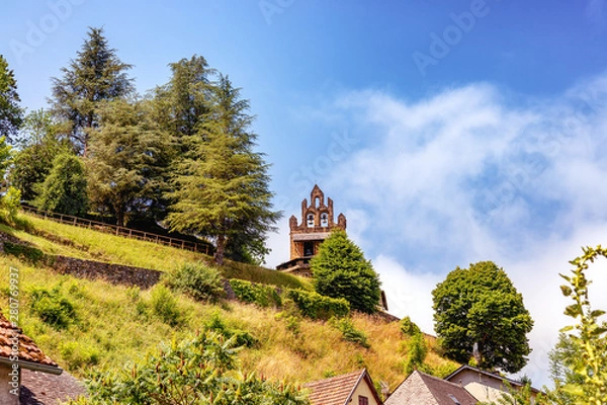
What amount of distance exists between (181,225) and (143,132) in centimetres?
932

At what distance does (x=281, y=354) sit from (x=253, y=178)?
18.4 metres

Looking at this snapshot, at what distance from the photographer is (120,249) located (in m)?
39.6

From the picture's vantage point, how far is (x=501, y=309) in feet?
144

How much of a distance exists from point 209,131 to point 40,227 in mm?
17050

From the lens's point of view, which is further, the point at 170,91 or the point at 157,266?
the point at 170,91

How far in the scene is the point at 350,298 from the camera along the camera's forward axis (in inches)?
1769

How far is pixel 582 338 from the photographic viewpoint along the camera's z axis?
287 cm

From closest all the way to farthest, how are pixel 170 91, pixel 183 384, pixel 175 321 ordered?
pixel 183 384 → pixel 175 321 → pixel 170 91

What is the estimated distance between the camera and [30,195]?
46.7 metres

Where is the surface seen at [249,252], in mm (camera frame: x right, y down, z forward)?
(-4918, 4550, 57219)

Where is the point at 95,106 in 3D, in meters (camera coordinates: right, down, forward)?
(-18.17, -8.35, 55.03)

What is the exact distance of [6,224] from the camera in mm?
35625

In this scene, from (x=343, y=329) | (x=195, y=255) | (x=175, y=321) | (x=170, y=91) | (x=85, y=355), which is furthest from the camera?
(x=170, y=91)

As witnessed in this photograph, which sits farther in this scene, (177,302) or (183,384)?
(177,302)

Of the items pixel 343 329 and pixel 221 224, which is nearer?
pixel 343 329

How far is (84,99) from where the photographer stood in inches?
2183

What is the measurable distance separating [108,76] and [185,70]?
7353 mm

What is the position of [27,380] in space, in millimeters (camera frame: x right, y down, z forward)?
(-6146, 3958, 14039)

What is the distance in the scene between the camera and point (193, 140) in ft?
164

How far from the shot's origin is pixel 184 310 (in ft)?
104

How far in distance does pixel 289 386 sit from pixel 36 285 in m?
19.5

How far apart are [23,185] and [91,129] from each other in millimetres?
7601
